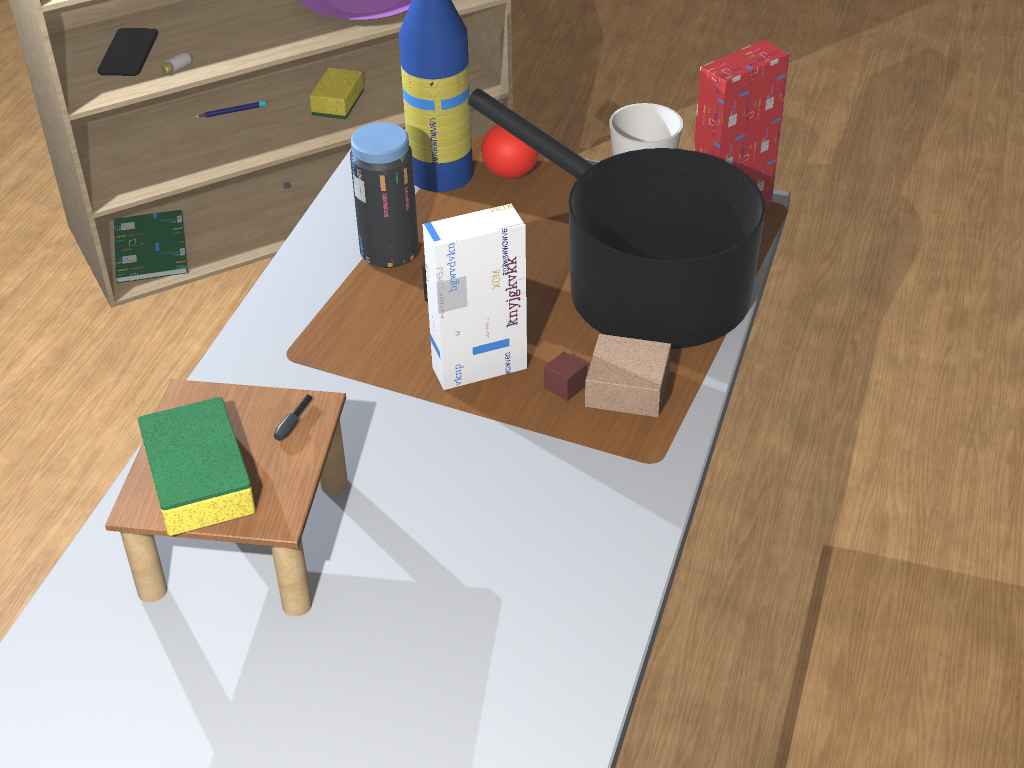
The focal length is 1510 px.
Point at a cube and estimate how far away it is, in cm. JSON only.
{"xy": [565, 376], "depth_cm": 147.1}
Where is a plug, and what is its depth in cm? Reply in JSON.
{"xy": [291, 420], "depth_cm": 131.0}
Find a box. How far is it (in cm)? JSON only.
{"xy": [744, 111], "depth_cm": 160.3}
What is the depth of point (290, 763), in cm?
118.4
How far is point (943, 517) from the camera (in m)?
2.204
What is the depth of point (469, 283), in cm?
142.6
